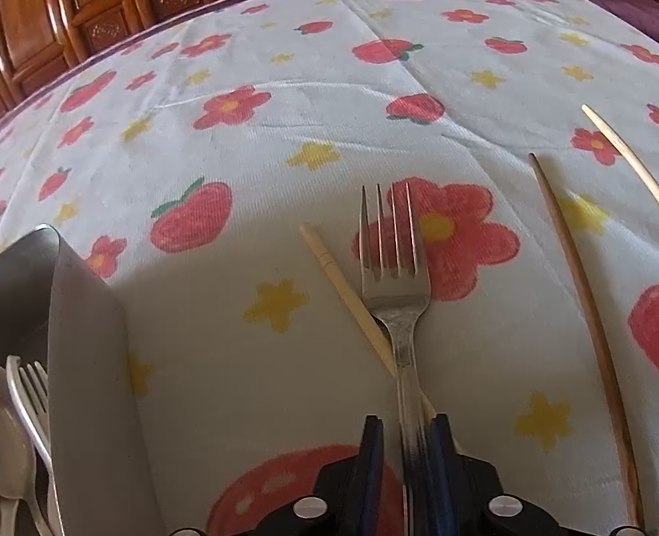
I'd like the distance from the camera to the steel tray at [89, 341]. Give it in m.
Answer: It's 0.135 meters away.
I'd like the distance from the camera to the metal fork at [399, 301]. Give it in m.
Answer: It's 0.155 meters away.
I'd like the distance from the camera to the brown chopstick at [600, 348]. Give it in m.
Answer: It's 0.128 meters away.
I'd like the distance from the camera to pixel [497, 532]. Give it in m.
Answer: It's 0.062 meters away.
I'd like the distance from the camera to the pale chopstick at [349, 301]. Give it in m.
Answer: It's 0.160 meters away.
